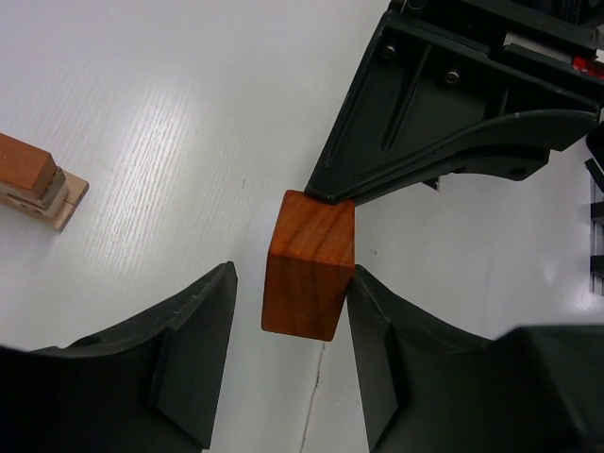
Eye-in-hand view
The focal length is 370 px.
Checking: how far is the wedge @ (311, 250) from my camera right now? [cm] Roughly is fine. Digits only.
13
In three-dimensional space, how far apart are the spot at (389, 439) and the spot at (168, 152)? [cm] Roughly is fine. Digits only.
37
farther from camera: the spot at (389, 439) than the spot at (180, 65)? (Y/N)
N
Which of the spot at (319, 28) and the spot at (137, 33) is at the front, depth-wise?
spot at (137, 33)
Looking at this photo, what's the depth of the spot at (517, 322)? [cm] Roughly is fine. Digits only.
56
Estimate the true distance between the wedge @ (311, 250) and the spot at (278, 185). [cm] Roughly is fine. Digits only.
31
What's the distance from my viewpoint to the spot at (278, 185)? [cm] Roughly is fine. Digits only.
43
